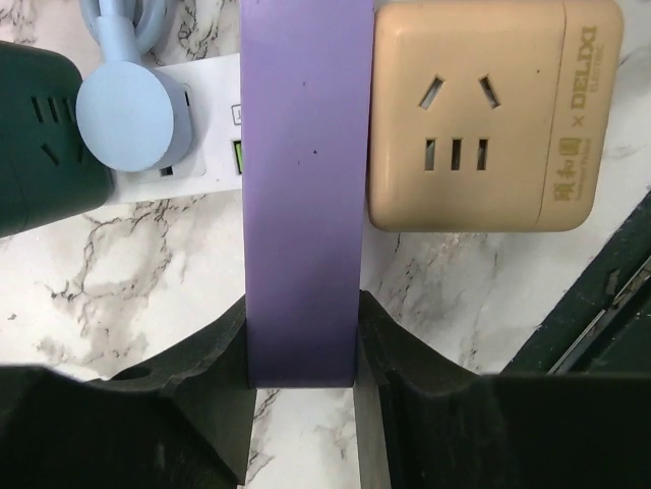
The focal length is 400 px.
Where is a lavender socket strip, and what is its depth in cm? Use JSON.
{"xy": [306, 48], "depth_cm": 9.7}
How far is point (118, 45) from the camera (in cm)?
12.9
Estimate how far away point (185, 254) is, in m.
0.199
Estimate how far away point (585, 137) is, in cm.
9.8
